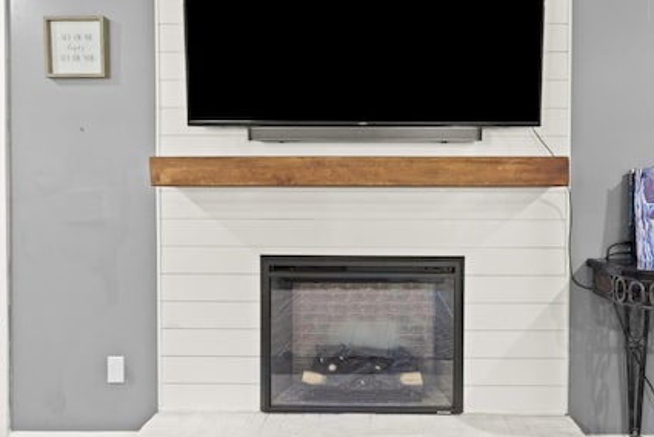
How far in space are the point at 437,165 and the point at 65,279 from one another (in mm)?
1627

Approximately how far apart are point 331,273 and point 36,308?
125 cm

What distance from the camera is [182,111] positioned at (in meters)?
2.67

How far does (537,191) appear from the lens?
256cm

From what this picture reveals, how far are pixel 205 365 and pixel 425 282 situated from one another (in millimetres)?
977

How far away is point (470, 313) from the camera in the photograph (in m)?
2.61

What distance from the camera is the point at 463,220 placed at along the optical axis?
2598 millimetres

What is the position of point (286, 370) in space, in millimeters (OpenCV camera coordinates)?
(-165, 637, 2718)

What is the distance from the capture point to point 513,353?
259cm

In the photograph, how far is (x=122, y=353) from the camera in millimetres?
2759

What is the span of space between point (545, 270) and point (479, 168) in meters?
0.57

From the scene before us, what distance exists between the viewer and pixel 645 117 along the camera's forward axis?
2.51 m

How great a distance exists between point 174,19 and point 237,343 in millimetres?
1365

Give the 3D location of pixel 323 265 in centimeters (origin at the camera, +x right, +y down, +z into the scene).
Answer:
(-1, 19, 266)

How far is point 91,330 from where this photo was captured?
9.08 ft

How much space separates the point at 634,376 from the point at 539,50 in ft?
4.50

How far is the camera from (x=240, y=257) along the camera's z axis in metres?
2.69

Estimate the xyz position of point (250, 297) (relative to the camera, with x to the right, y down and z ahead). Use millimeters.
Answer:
(-317, 329, 2694)
